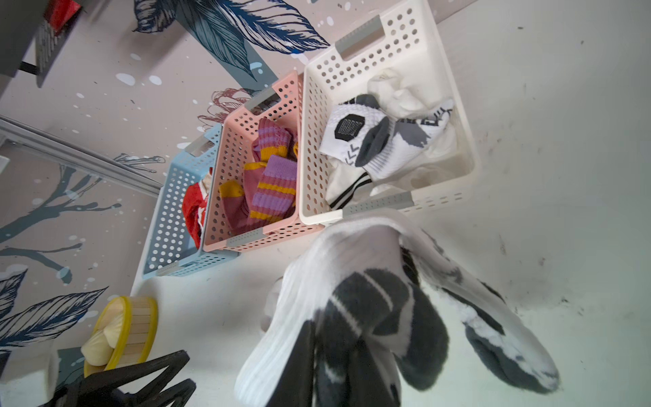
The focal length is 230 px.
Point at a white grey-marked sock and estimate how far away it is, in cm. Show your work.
Location: (414, 133)
Edges: (397, 121), (422, 151)
Apparent size = √((422 - 397)² + (151 - 121)²) = 39 px
Physical size ≈ 4.7 cm
Distance = focal length × physical size / apparent size = 230 × 4.7 / 39 = 27.7 cm
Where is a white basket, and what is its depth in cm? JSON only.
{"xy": [408, 51], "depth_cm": 39.1}
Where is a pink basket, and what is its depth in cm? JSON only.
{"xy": [238, 133], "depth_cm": 53.9}
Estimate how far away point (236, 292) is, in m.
0.431
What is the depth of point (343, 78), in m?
0.438
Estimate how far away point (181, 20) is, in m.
0.426
